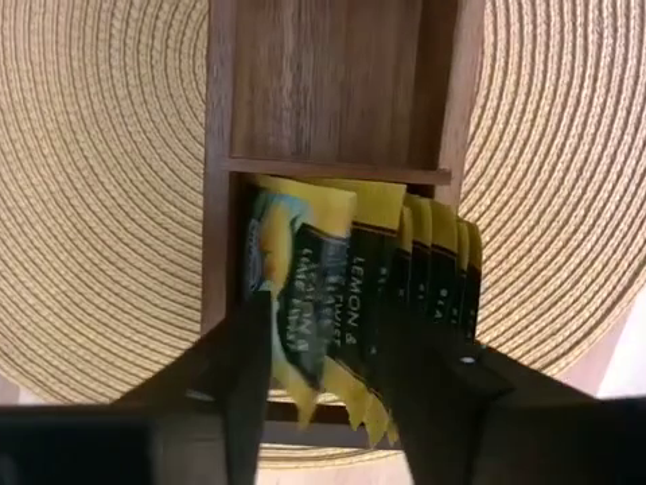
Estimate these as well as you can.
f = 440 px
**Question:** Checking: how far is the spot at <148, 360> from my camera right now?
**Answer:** 19.1 cm

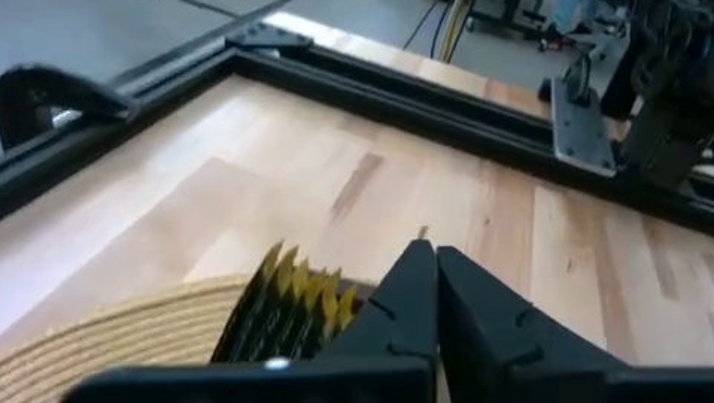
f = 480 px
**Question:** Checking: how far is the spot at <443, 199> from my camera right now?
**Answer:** 33.8 cm

